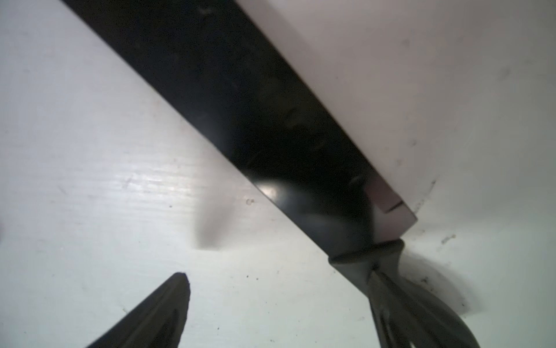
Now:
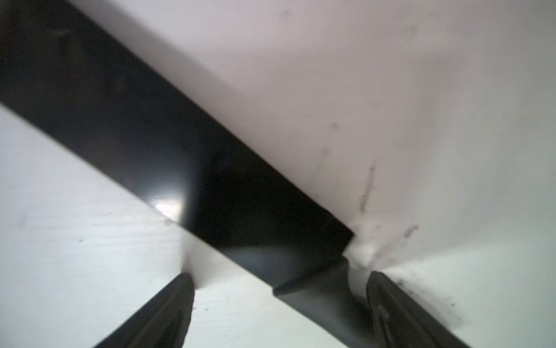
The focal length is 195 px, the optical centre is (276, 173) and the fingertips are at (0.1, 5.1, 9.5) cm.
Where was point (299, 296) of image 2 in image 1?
[353, 268]
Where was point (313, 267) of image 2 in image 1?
[372, 243]
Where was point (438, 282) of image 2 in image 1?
[466, 269]
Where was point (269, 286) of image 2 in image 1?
[326, 254]
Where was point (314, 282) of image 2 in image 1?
[369, 256]
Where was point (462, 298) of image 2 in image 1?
[482, 288]
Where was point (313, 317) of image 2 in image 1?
[361, 288]
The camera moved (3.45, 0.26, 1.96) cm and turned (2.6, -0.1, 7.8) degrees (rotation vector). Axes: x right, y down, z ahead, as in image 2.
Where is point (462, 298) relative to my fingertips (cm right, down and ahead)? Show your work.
Same point in image 1: (482, 288)
Lens distortion: small, but non-square pixels can throw off triangulation
Depth by eye ~ 10.9 cm
Right of the camera ~ 10.4 cm
Down from the camera ~ 6.6 cm
Offset = (right, down, depth) - fingertips = (10.4, 6.6, 10.9) - (0.1, 5.1, 9.5) = (10.3, 1.5, 1.4) cm
Would closing now pinch that exact spot? no
